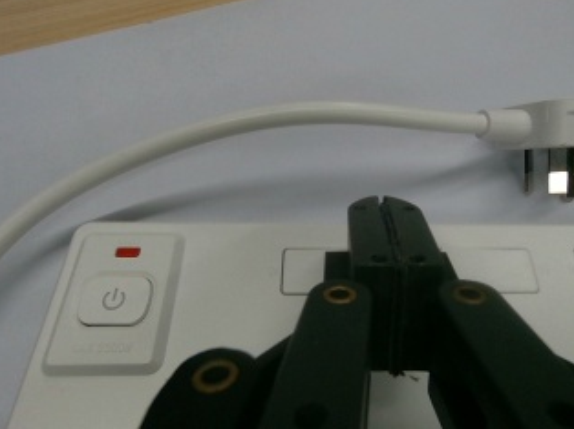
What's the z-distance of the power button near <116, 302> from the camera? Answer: about 104 millimeters
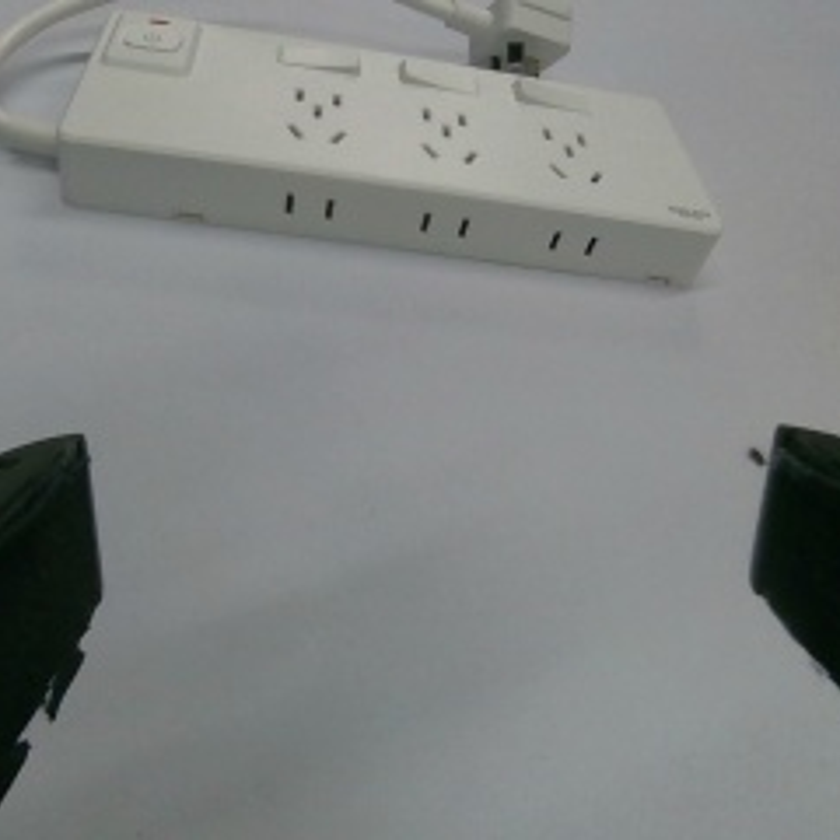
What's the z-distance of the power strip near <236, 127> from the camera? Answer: about 239 millimeters
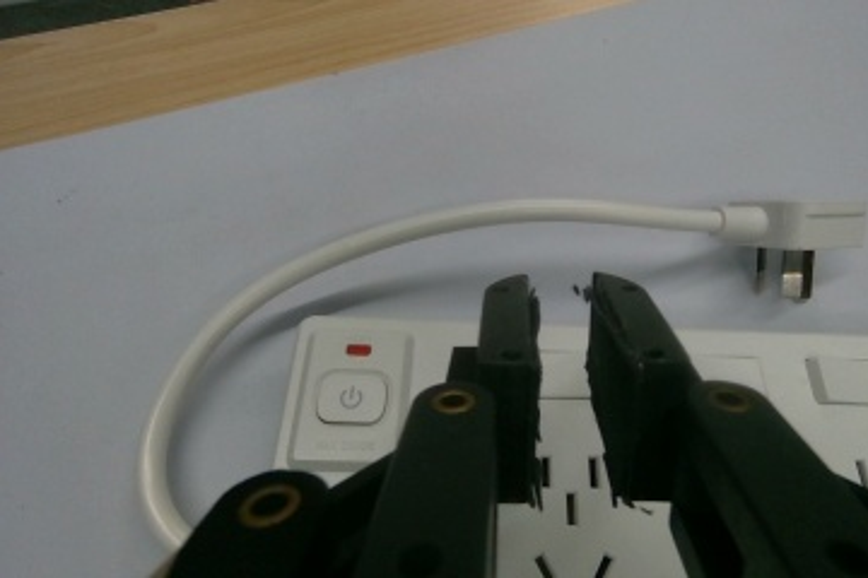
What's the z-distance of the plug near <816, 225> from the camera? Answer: about 168 millimeters
